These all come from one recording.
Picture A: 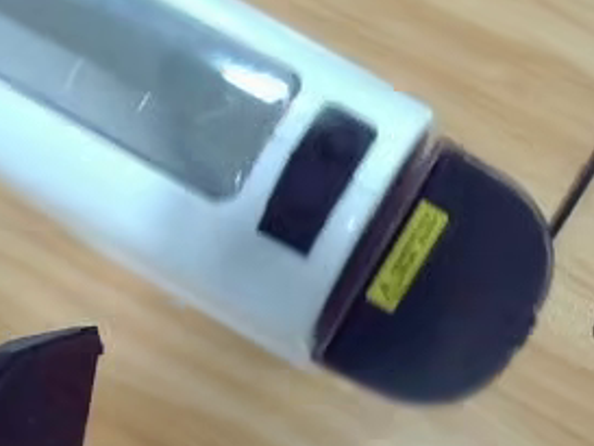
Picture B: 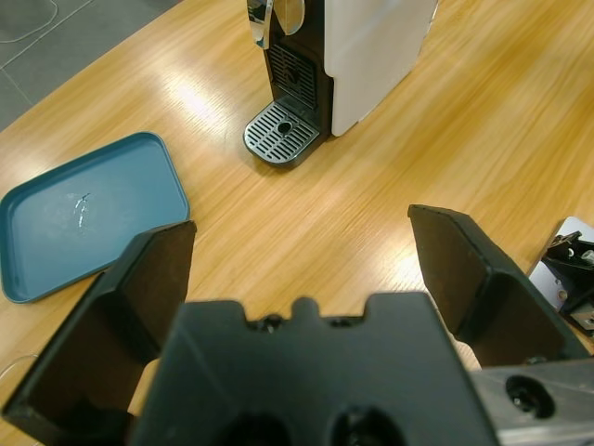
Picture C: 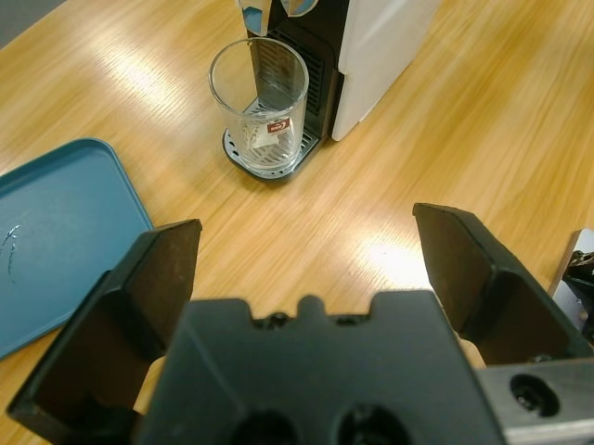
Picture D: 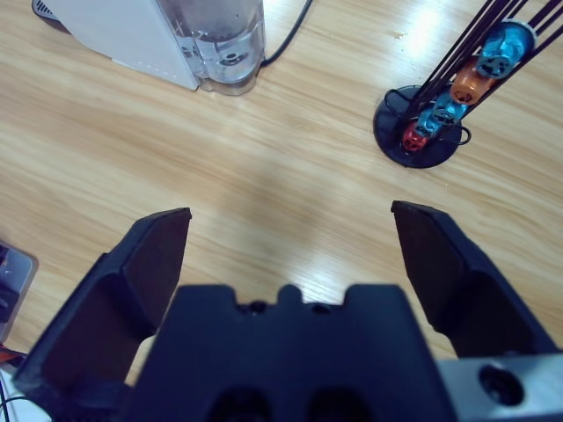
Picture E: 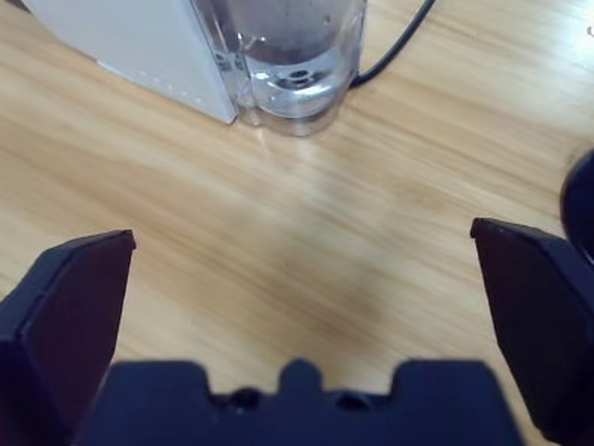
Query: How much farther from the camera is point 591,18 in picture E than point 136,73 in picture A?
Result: 111 millimetres
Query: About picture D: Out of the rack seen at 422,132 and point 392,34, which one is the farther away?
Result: point 392,34
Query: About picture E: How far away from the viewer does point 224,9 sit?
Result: 221 millimetres
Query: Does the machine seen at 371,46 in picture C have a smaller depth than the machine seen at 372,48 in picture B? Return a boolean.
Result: true
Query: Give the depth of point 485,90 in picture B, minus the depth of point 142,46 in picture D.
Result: 103 millimetres
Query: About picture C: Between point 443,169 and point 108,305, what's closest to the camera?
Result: point 108,305
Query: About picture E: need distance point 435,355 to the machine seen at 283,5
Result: 212 millimetres
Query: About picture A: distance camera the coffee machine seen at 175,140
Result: 220 millimetres
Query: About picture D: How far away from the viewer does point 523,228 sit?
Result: 322 millimetres
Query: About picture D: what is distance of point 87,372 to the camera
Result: 60 millimetres
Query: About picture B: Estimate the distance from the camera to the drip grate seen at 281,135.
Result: 350 millimetres
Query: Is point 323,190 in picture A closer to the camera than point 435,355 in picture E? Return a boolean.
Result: true
